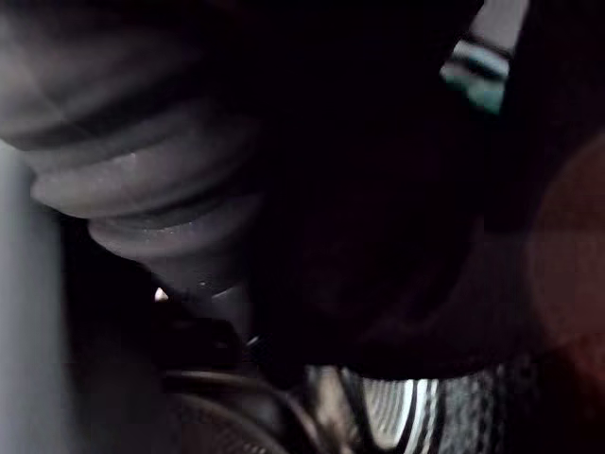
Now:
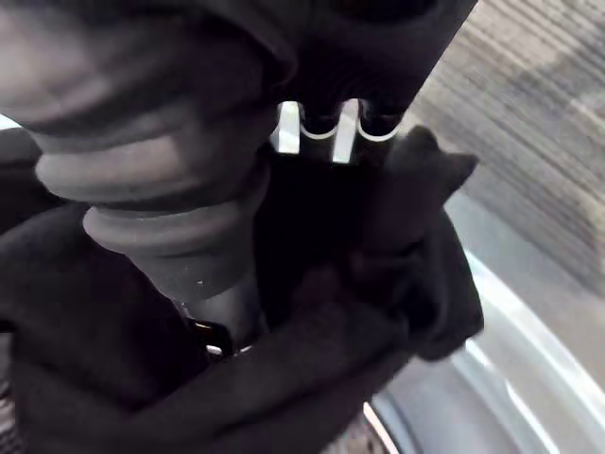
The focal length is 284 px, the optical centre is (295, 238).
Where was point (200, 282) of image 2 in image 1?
on the gripper
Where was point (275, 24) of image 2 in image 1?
on the gripper
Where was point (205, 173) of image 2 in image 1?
on the gripper
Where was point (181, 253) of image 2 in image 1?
on the gripper
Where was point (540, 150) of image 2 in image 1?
out of view
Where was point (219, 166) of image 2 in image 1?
on the gripper
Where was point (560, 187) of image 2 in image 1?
out of view
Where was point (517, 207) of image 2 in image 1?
out of view
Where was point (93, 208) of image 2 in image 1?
on the gripper
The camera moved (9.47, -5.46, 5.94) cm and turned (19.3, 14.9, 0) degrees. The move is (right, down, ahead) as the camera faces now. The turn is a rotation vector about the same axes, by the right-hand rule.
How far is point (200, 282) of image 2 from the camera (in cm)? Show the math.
Match in image 1: it moves with the camera, so can't triangulate
Depth ≈ 6.8 cm
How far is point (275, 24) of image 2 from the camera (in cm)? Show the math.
Match in image 1: it moves with the camera, so can't triangulate
Depth ≈ 4.7 cm
